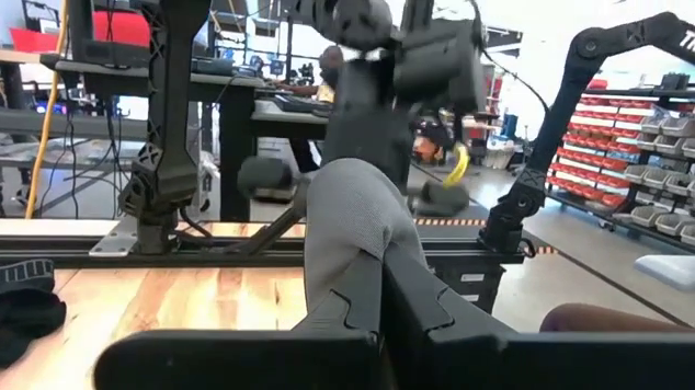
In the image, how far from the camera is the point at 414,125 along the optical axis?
270 mm

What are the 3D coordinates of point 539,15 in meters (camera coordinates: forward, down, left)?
(4.182, -2.127, -2.284)

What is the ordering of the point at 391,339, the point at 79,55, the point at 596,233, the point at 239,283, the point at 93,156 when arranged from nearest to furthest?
the point at 391,339 < the point at 239,283 < the point at 79,55 < the point at 93,156 < the point at 596,233

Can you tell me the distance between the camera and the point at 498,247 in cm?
66.6

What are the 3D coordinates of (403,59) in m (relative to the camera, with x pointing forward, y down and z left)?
(0.292, -0.111, -0.046)

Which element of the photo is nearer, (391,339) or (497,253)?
(391,339)

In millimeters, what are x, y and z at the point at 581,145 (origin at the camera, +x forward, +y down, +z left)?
(3603, -511, -2400)

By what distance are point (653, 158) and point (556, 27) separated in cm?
202.7

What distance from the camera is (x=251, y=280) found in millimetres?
525

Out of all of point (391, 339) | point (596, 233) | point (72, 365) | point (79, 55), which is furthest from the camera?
point (596, 233)

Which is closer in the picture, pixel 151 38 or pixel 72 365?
pixel 72 365

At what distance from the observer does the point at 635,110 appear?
3174mm

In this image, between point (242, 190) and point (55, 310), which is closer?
point (242, 190)

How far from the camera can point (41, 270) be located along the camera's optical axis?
44.0 centimetres

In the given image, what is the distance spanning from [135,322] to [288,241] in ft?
0.859

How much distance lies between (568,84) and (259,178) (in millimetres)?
524

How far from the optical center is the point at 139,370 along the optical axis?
0.034 m

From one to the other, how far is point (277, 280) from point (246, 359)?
0.523 meters

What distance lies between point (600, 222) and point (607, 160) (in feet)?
1.974

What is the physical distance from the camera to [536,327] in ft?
5.630

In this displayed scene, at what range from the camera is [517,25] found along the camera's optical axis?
168.44 inches

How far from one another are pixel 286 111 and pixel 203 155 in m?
1.520

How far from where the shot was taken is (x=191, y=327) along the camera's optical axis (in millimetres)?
418
